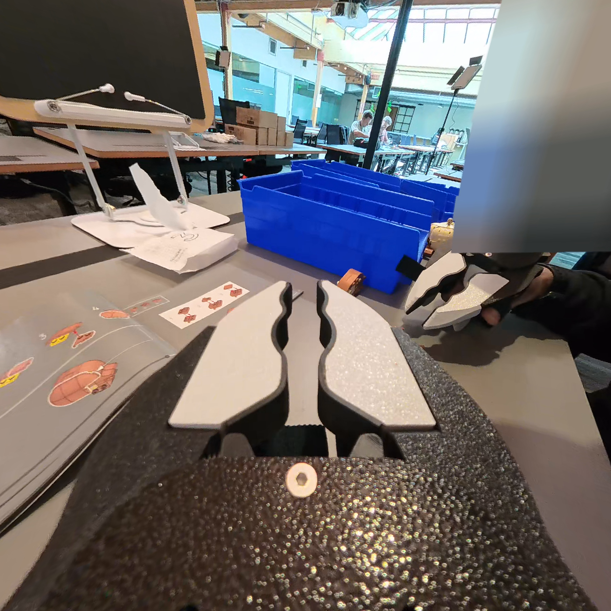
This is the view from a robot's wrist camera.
From the lens, pixel <173, 495> is about 1.8 inches away.
Looking through the camera, pixel <338, 184> is about 20.8 inches away.
The segment joining pixel <173, 495> and pixel <511, 403> has a length of 12.0 inches.
